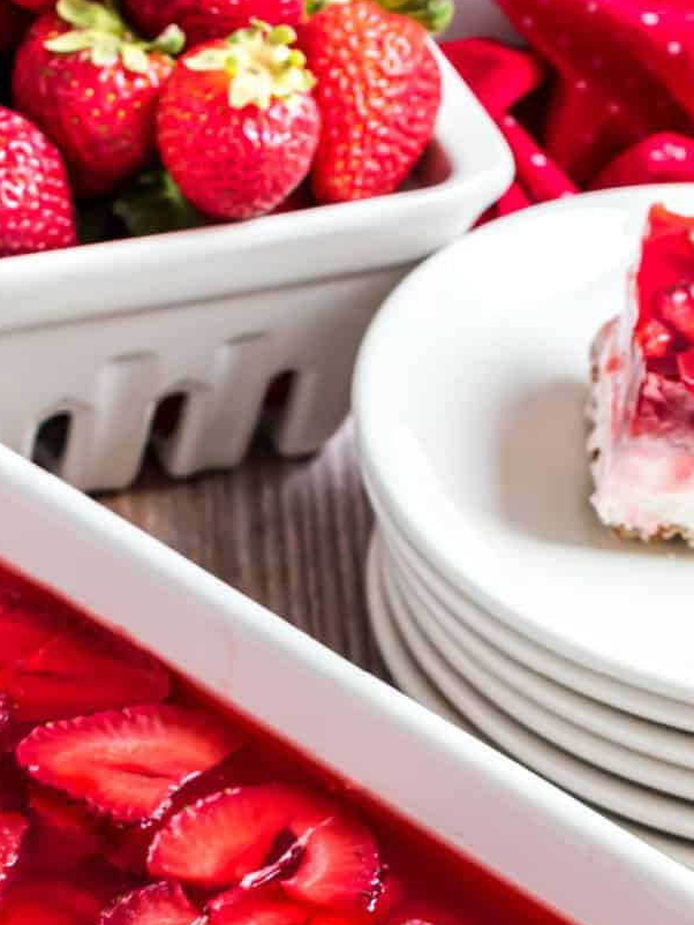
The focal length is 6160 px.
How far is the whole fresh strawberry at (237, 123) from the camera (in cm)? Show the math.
Endpoints: (242, 28), (242, 222)
Actual size ≈ 4.0 cm
Size in the image = 222 - 28 = 194 px
Depth = focal length * actual size / size in the image = 6160 * 4.0 / 194 = 127.0 cm
